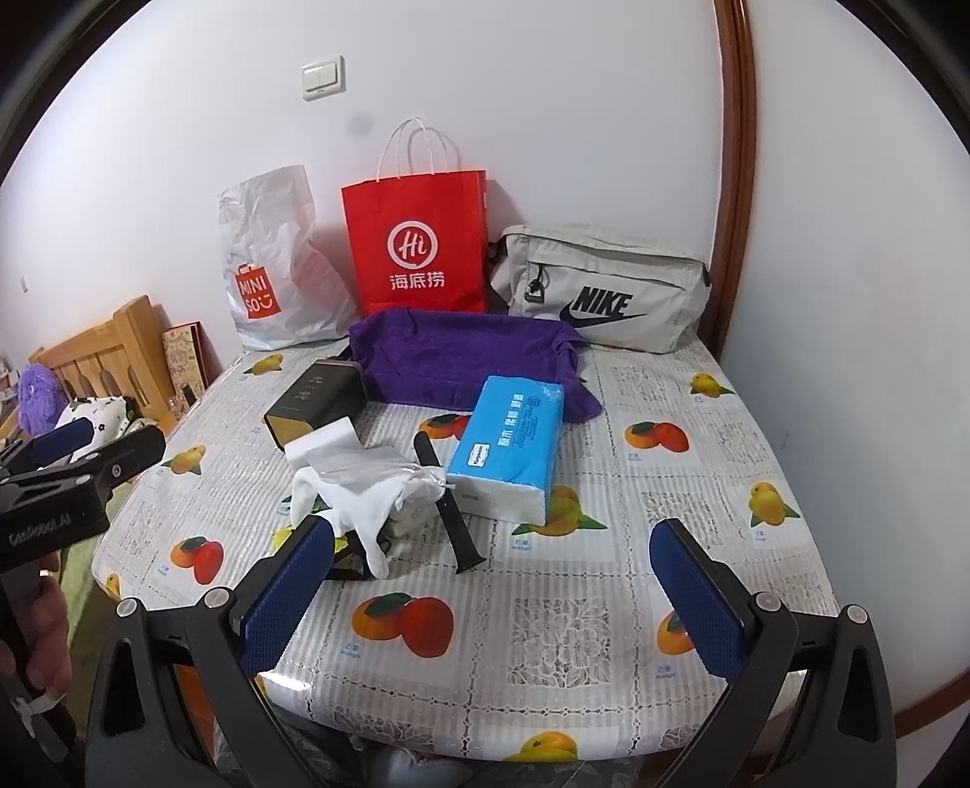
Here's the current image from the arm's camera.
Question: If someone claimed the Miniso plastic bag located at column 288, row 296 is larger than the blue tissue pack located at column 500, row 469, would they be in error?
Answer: no

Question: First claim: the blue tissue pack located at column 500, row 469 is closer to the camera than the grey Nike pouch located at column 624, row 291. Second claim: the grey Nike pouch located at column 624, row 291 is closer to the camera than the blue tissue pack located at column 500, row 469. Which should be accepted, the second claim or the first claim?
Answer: the first claim

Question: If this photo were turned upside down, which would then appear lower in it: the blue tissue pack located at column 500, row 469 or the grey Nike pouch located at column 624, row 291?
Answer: the grey Nike pouch

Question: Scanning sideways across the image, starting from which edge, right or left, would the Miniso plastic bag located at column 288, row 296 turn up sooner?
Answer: left

